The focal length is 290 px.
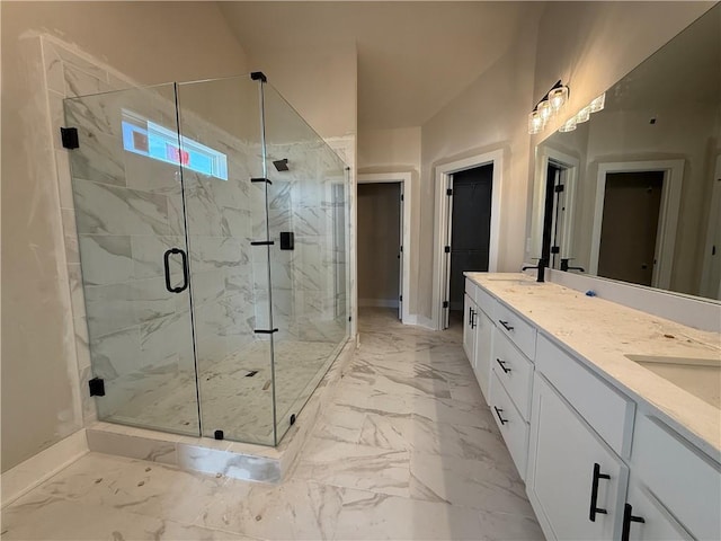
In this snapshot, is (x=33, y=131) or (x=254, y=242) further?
(x=254, y=242)

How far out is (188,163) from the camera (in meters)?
2.12

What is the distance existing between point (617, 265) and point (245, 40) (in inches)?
133

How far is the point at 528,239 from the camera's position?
7.96ft

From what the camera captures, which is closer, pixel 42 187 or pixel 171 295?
pixel 42 187

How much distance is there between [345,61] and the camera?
260 cm

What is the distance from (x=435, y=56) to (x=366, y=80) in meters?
0.74

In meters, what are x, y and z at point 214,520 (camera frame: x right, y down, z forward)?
(-0.58, 0.99, 1.14)

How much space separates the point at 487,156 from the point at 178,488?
3.30m

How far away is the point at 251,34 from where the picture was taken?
8.50ft

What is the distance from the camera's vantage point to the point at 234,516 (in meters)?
1.15

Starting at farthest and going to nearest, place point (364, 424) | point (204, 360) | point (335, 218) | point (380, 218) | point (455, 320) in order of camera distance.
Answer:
1. point (380, 218)
2. point (455, 320)
3. point (335, 218)
4. point (204, 360)
5. point (364, 424)

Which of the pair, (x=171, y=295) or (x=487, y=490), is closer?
(x=487, y=490)

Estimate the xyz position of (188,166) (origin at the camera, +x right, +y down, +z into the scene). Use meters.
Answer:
(-1.27, -0.77, 2.13)

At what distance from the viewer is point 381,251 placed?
492 cm

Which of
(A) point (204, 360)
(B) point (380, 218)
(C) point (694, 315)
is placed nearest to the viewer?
(C) point (694, 315)

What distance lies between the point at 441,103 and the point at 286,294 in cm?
269

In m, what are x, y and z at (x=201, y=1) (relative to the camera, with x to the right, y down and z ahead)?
(-1.23, -2.07, 2.21)

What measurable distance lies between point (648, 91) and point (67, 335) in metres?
2.94

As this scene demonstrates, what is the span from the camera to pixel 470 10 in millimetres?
2258

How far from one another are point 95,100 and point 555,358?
2415 millimetres

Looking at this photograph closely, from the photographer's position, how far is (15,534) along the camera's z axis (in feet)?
3.57

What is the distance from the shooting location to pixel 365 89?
10.5 ft
